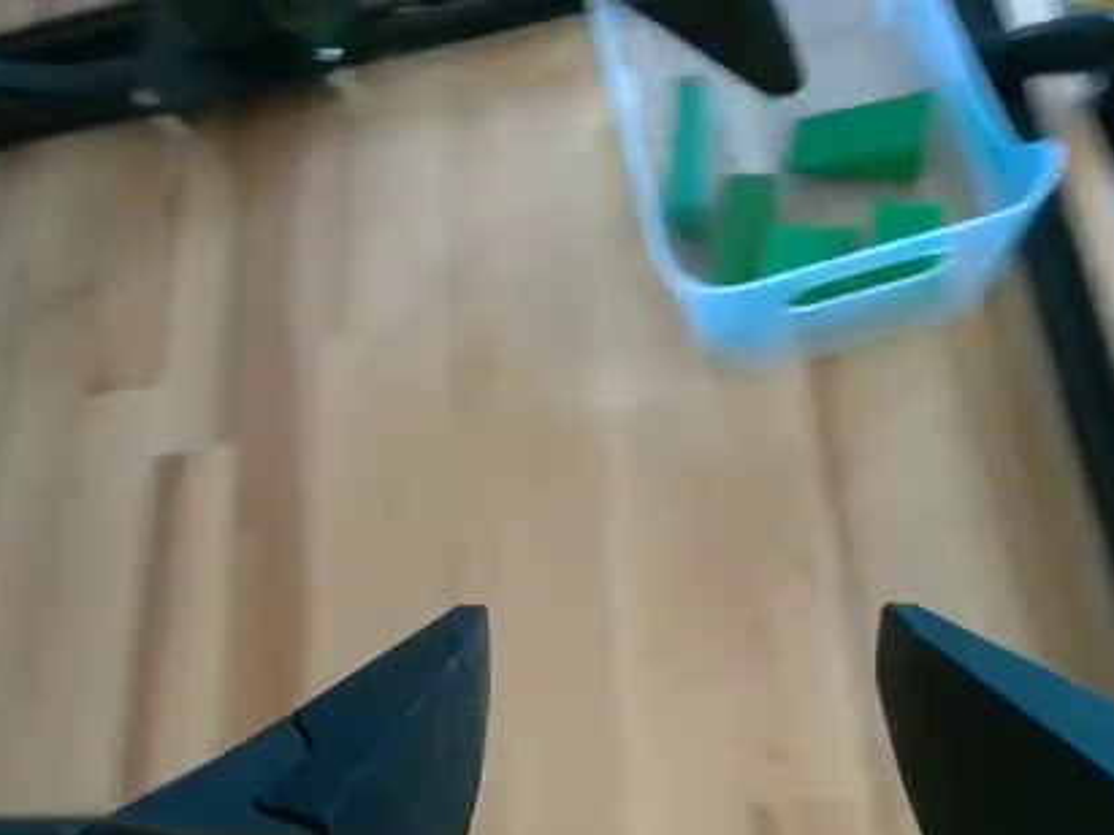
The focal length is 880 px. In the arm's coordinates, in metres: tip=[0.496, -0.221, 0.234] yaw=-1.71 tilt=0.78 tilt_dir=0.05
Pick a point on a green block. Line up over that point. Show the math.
Green block: pixel (855, 145)
Spot straight below the gripper: (753, 790)
Gap right in the picture ~ 0.061 m
Gap up in the picture ~ 0.269 m
Picture right, in the arm's axes = (cos(yaw), sin(yaw)) = (cos(-1.71), sin(-1.71)) = (-0.139, -0.990)
Picture up, in the arm's axes = (-sin(yaw), cos(yaw)) = (0.990, -0.139)
Move = gap right * picture right + gap up * picture up = 0.061 * (-0.139, -0.990) + 0.269 * (0.990, -0.139) = (0.258, -0.098) m
Goal = tip + move = (0.496, -0.221) + (0.258, -0.098) = (0.754, -0.319) m
Distance to move = sqrt(0.258**2 + (-0.098)**2) = 0.276 m
Lined up before moving (within 0.02 m)? 0.276 >= 0.02, so no
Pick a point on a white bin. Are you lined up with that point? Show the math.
White bin: pixel (884, 50)
Spot straight below the gripper: (753, 790)
Gap right in the picture ~ 0.083 m
Gap up in the picture ~ 0.335 m
Picture right, in the arm's axes = (cos(yaw), sin(yaw)) = (cos(-1.71), sin(-1.71)) = (-0.139, -0.990)
Picture up, in the arm's axes = (-sin(yaw), cos(yaw)) = (0.990, -0.139)
Move = gap right * picture right + gap up * picture up = 0.083 * (-0.139, -0.990) + 0.335 * (0.990, -0.139) = (0.320, -0.129) m
Goal = tip + move = (0.496, -0.221) + (0.320, -0.129) = (0.816, -0.350) m
Distance to move = sqrt(0.320**2 + (-0.129)**2) = 0.345 m
Lined up (within 0.02 m)? 0.345 >= 0.02, so no
